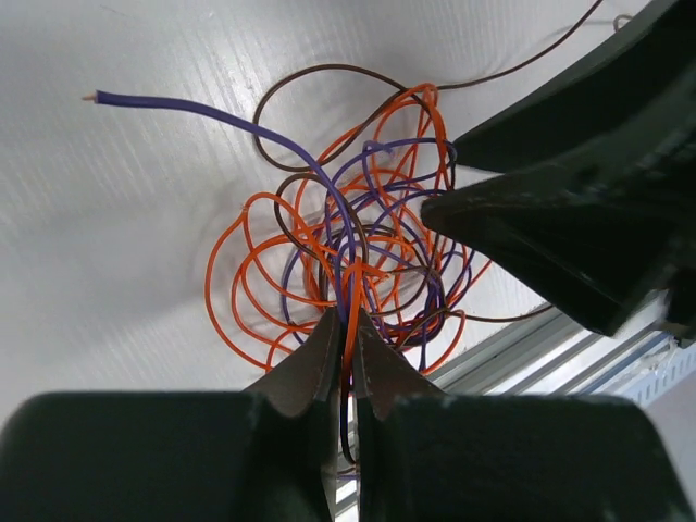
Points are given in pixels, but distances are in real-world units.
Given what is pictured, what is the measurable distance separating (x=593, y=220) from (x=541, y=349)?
8.01 inches

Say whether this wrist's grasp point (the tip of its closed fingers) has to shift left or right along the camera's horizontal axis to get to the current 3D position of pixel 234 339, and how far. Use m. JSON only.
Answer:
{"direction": "left", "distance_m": 0.044}

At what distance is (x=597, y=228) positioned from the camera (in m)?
0.111

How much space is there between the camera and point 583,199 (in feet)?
0.355

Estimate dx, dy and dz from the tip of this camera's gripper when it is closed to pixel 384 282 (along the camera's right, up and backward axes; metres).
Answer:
(0.026, 0.012, -0.060)

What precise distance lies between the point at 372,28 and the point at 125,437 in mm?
183

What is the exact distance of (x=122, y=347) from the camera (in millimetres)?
174

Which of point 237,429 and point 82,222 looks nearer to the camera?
point 237,429

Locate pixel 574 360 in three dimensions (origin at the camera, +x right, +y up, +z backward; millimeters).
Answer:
(177, -64, -305)

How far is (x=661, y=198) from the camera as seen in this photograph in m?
0.093

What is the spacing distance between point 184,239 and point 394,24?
0.411 ft

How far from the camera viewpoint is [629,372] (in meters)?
0.337

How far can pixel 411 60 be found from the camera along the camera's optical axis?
0.599 feet

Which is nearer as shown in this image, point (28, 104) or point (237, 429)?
point (237, 429)

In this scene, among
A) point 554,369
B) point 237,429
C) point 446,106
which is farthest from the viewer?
point 554,369

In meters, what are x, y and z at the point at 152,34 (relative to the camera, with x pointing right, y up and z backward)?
(-0.062, 0.082, -0.145)

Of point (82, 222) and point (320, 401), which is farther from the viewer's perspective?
point (82, 222)

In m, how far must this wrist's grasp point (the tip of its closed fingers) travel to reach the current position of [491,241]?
0.064

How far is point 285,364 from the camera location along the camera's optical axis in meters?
0.093

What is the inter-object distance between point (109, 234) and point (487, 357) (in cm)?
22.8

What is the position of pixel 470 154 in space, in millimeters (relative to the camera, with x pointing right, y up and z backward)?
(59, 51, -181)

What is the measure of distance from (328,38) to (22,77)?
0.107 meters

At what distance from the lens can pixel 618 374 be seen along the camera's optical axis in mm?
331

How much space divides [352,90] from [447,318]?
13.1cm

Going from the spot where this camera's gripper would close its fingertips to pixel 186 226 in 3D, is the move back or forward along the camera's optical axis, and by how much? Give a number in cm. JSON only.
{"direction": "forward", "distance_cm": 2.0}

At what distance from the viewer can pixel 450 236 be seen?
0.164m

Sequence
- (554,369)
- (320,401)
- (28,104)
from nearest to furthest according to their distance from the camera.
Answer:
(320,401)
(28,104)
(554,369)
